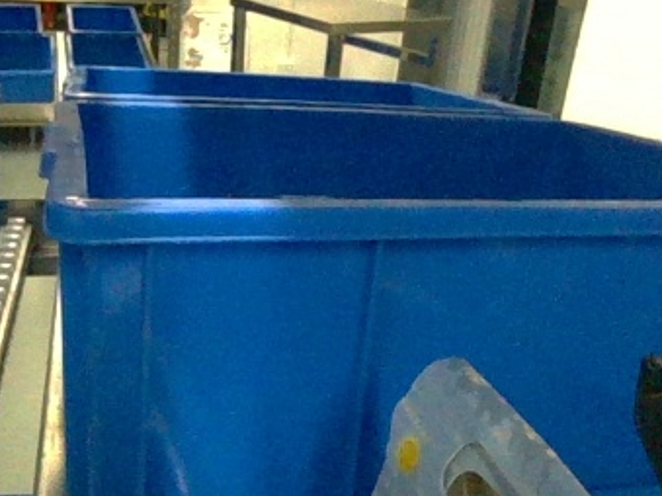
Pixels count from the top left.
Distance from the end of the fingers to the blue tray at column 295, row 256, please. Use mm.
239
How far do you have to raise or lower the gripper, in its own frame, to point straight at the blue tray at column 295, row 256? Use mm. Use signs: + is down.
121
